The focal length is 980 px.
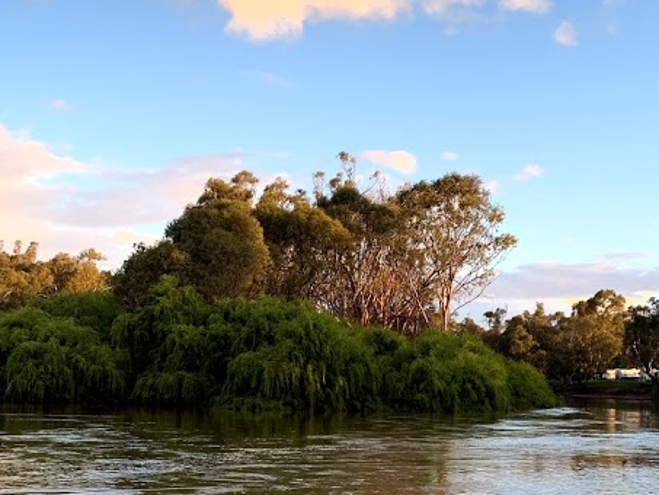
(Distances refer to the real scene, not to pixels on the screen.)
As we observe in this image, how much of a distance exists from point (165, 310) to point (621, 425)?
18097mm

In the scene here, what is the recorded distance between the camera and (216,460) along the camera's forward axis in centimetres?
1831

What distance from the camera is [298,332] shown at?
119 ft

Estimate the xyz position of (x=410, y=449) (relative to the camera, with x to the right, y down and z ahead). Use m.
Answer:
(1.87, 4.62, 22.07)

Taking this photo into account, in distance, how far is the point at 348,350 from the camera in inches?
1462

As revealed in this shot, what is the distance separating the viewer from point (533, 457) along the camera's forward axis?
20.6 metres

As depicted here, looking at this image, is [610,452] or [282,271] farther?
[282,271]

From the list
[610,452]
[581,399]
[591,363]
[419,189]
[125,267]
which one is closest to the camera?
[610,452]

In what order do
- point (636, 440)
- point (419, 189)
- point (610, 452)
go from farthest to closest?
1. point (419, 189)
2. point (636, 440)
3. point (610, 452)

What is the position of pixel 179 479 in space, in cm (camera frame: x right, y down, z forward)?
(-236, 367, 1532)

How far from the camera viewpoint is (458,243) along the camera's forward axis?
56.8 m

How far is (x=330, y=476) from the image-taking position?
52.6ft

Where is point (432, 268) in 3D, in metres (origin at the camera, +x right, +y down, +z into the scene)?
(6.13, 1.29, 57.48)

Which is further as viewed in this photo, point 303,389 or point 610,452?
point 303,389

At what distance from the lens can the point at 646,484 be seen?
16106 millimetres

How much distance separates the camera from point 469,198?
183 feet

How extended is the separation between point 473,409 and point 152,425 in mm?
14982

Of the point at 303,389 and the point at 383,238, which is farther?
the point at 383,238

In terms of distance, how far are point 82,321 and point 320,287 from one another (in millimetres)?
18875

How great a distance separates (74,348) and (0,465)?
2108cm

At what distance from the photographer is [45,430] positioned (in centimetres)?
2503

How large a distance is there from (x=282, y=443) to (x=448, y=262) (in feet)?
116

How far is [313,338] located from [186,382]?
491 centimetres
